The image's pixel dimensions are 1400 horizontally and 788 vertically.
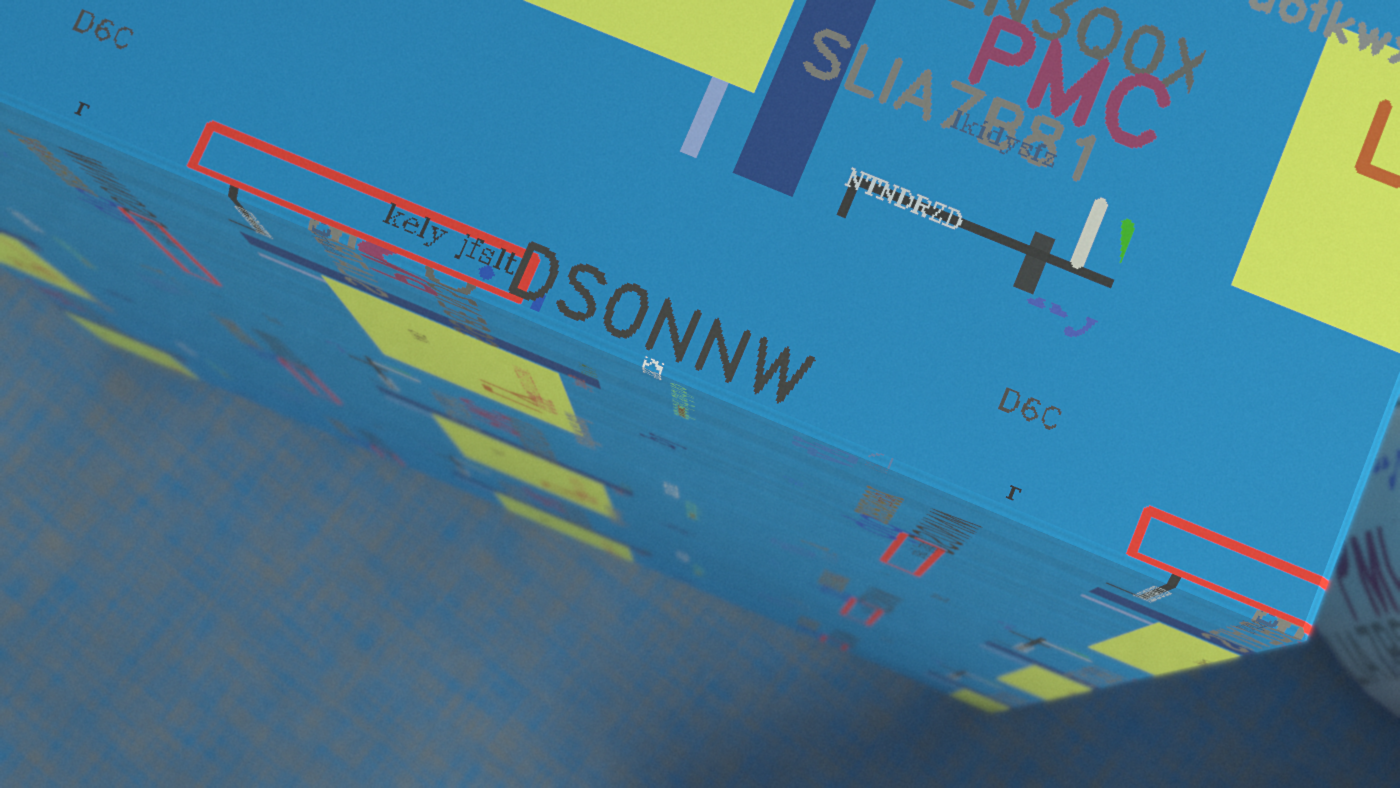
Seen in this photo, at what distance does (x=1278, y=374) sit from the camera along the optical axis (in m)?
0.183

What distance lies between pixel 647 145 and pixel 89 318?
0.204 meters

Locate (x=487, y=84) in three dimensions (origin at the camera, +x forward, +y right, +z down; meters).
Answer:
(0.187, -0.017, -0.025)

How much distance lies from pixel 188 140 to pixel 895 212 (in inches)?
2.27

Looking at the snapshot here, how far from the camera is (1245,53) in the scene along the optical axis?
18.7 cm

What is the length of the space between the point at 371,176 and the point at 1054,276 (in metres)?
0.056

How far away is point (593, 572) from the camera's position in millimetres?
394

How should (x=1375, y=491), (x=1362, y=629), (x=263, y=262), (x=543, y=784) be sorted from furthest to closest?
(x=543, y=784)
(x=1362, y=629)
(x=1375, y=491)
(x=263, y=262)

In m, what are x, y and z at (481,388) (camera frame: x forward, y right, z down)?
(0.242, -0.023, -0.001)

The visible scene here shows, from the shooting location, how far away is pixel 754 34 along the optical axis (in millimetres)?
188

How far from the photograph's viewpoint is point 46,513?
396 millimetres

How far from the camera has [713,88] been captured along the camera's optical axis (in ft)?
0.614

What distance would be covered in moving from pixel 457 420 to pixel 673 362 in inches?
4.14

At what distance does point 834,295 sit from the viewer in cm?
18.4

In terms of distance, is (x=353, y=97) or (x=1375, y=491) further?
(x=1375, y=491)

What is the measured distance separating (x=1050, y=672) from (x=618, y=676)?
122 mm

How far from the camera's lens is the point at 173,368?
1.306ft

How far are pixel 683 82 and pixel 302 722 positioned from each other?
0.228m

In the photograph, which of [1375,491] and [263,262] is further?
[1375,491]

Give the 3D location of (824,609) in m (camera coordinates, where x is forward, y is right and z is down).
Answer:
(0.329, 0.018, 0.031)

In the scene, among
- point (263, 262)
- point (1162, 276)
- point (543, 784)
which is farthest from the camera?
point (543, 784)

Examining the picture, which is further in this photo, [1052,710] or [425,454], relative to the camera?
[1052,710]

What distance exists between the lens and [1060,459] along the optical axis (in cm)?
18.2
